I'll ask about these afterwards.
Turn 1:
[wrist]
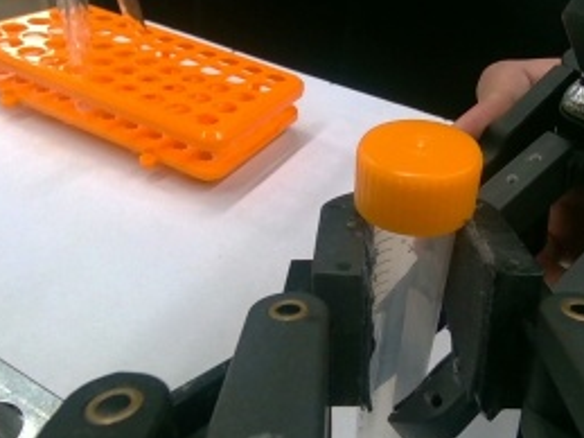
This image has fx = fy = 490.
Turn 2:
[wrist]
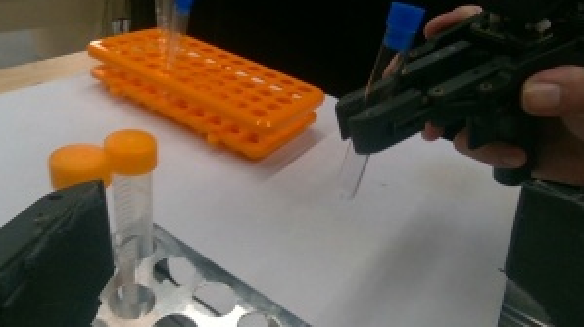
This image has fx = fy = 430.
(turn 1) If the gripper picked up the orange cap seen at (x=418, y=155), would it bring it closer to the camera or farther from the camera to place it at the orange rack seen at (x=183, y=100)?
farther

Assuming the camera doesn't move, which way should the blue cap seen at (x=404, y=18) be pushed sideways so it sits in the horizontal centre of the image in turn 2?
left

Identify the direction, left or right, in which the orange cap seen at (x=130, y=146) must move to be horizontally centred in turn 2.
right

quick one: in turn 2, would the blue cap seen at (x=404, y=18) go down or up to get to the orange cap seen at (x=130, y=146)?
down

